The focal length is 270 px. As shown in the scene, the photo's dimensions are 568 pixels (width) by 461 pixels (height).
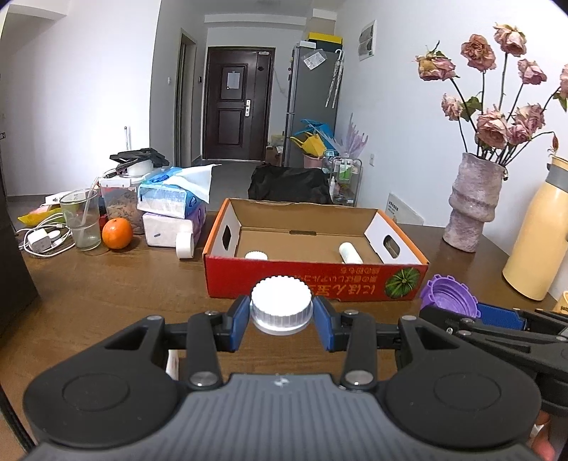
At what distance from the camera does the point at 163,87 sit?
2.435m

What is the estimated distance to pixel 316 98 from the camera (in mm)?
2723

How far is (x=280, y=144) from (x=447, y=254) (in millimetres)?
4020

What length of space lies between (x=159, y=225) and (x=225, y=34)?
15.447ft

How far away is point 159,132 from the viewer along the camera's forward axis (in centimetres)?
260.7

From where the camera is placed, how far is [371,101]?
1.849 meters

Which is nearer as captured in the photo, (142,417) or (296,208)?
(142,417)

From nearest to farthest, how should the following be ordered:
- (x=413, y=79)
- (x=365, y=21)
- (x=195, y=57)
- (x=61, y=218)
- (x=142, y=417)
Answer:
(x=142, y=417) → (x=61, y=218) → (x=413, y=79) → (x=365, y=21) → (x=195, y=57)

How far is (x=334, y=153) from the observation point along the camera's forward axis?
229.0cm

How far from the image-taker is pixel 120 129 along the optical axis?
2.239m

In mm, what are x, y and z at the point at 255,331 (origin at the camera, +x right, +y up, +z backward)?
(-35, -120, -320)

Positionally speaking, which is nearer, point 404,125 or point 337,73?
point 404,125

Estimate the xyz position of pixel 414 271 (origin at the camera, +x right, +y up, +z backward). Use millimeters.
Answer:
(197, -52, -362)

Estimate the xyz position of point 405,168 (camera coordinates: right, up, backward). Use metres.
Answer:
(0.711, 0.392, -1.386)

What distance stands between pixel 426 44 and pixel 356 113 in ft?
3.879

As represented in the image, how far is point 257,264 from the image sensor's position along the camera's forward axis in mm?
338

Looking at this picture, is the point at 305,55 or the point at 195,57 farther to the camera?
the point at 195,57

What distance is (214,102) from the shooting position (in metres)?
4.174

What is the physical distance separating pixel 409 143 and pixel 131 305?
1.512 meters

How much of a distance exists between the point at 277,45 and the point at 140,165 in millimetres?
4533

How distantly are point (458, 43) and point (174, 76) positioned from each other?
3.100 meters

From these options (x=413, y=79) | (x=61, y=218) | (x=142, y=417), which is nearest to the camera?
(x=142, y=417)

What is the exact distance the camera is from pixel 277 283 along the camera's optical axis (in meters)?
0.165
